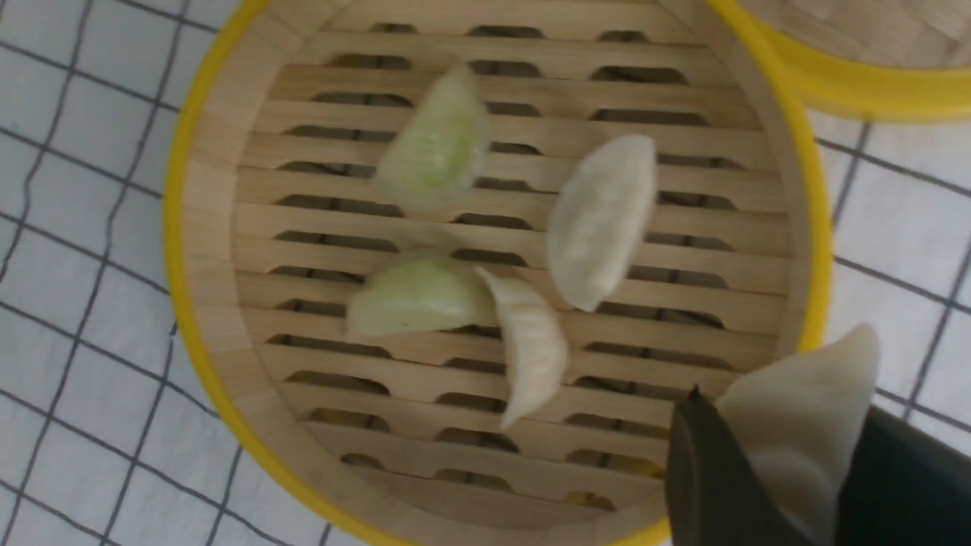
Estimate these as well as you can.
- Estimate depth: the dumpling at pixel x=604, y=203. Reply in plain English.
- Roughly 0.235 metres from the viewpoint.
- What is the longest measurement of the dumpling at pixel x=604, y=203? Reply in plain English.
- Around 0.061 metres, longest side.
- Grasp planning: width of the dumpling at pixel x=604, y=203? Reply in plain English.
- 0.033 metres, roughly.
